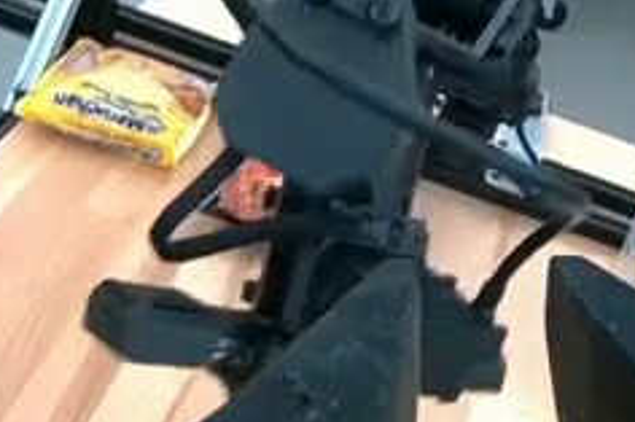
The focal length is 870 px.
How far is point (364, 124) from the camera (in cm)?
27.4
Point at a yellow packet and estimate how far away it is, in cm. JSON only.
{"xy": [111, 98], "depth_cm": 72.7}
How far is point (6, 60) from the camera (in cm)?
205.8
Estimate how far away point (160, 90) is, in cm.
75.6
